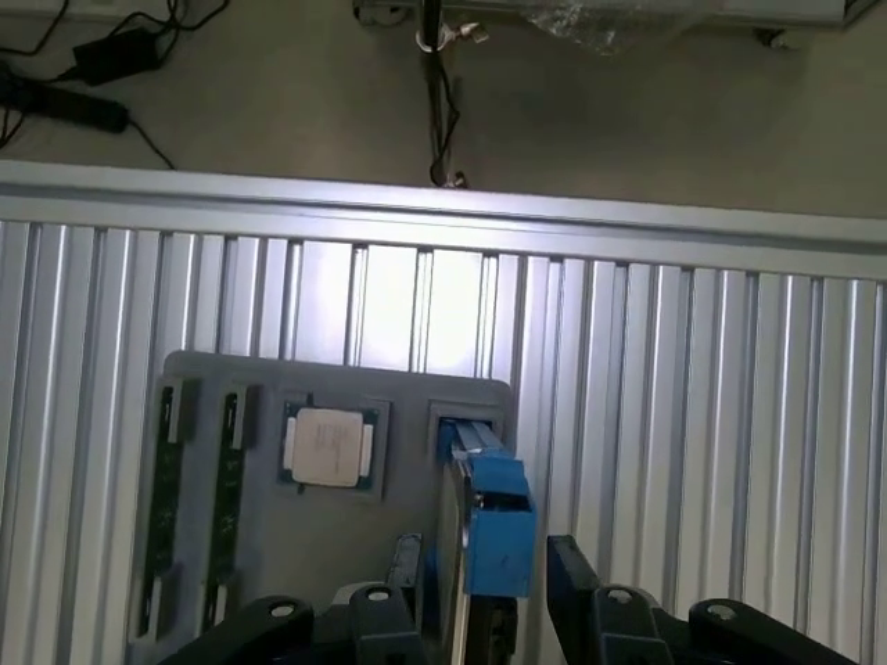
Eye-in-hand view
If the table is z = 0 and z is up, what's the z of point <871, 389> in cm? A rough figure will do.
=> 0
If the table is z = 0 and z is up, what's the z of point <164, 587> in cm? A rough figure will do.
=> 3
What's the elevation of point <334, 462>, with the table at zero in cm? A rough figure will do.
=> 2
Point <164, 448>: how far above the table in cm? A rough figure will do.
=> 3
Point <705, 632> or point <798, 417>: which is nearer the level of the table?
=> point <798, 417>
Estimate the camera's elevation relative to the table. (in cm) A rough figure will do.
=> 33
